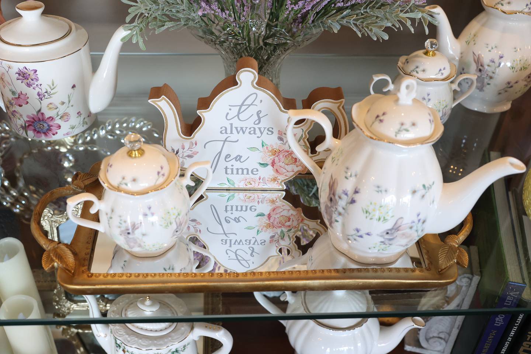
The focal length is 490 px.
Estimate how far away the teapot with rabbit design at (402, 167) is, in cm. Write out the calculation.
Endpoints: (331, 243), (521, 160)
Actual span: about 19.7 cm
Span in pixels = sqrt((521 - 331)^2 + (243 - 160)^2) = 207 px
Distance = focal length * actual span / span in pixels = 490 * 19.7 / 207 = 46.6 cm
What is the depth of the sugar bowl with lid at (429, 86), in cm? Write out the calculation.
Endpoints: (400, 57), (454, 106)
Actual span: about 9.3 cm
Span in pixels = sqrt((454 - 400)^2 + (106 - 57)^2) = 73 px
Distance = focal length * actual span / span in pixels = 490 * 9.3 / 73 = 62.4 cm
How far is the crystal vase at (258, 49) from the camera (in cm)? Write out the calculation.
Endpoints: (189, 29), (318, 37)
Actual span: about 16.2 cm
Span in pixels = sqrt((318 - 189)^2 + (37 - 29)^2) = 129 px
Distance = focal length * actual span / span in pixels = 490 * 16.2 / 129 = 61.5 cm
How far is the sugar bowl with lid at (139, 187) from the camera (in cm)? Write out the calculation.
Endpoints: (99, 170), (189, 219)
Actual span: about 10.2 cm
Span in pixels = sqrt((189 - 99)^2 + (219 - 170)^2) = 102 px
Distance = focal length * actual span / span in pixels = 490 * 10.2 / 102 = 49.0 cm
